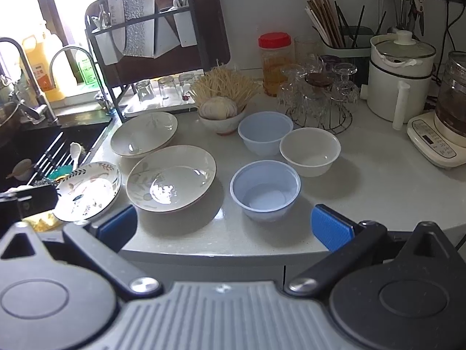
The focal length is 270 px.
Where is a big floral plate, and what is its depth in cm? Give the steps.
Location: (172, 177)
Opposite edges: (128, 197), (214, 160)
Span in the image = √((214 - 128)² + (197 - 160)²) = 94 px
True span ≈ 18.7 cm
Distance = focal length × true span / span in the image = 270 × 18.7 / 94 = 53.7 cm
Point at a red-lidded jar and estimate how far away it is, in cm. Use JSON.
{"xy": [276, 46], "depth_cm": 70.3}
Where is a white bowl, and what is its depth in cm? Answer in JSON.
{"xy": [308, 149], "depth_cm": 56.0}
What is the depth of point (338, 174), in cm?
50.2
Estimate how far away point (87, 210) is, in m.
0.514
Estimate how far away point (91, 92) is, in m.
0.963
